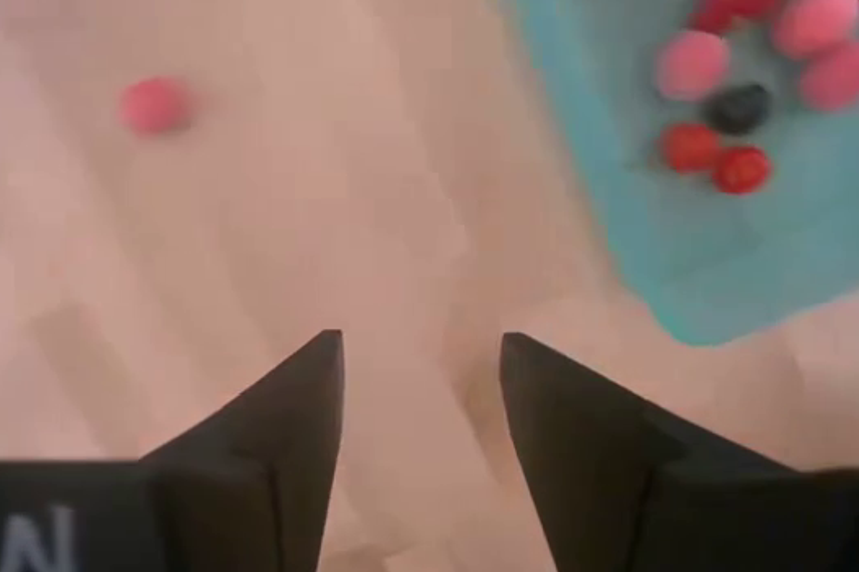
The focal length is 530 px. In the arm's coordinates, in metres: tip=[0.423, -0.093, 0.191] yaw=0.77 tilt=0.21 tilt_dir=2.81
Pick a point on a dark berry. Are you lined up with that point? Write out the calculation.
Dark berry: pixel (737, 110)
Where the gripper would land: (427, 260)
Gap right in the image ~ 0.152 m
Gap up in the image ~ 0.079 m
Image right, in the arm's axes = (cos(yaw), sin(yaw)) = (cos(0.77), sin(0.77)) = (0.718, 0.696)
Image up, in the arm's axes = (-sin(yaw), cos(yaw)) = (-0.696, 0.718)
Move = gap right * image right + gap up * image up = 0.152 * (0.718, 0.696) + 0.079 * (-0.696, 0.718) = (0.054, 0.163) m
Target = tip + move = (0.423, -0.093) + (0.054, 0.163) = (0.477, 0.070) m
Length of the move = sqrt(0.054**2 + 0.163**2) = 0.172 m
Lined up (within 0.02 m)? 0.172 >= 0.02, so no
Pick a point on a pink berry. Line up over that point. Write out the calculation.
Pink berry: pixel (693, 56)
Where the gripper would land: (427, 260)
Gap right in the image ~ 0.126 m
Gap up in the image ~ 0.104 m
Image right, in the arm's axes = (cos(yaw), sin(yaw)) = (cos(0.77), sin(0.77)) = (0.718, 0.696)
Image up, in the arm's axes = (-sin(yaw), cos(yaw)) = (-0.696, 0.718)
Move = gap right * image right + gap up * image up = 0.126 * (0.718, 0.696) + 0.104 * (-0.696, 0.718) = (0.018, 0.162) m
Target = tip + move = (0.423, -0.093) + (0.018, 0.162) = (0.441, 0.069) m
Length of the move = sqrt(0.018**2 + 0.162**2) = 0.163 m
Lined up already (within 0.02 m)? 0.163 >= 0.02, so no
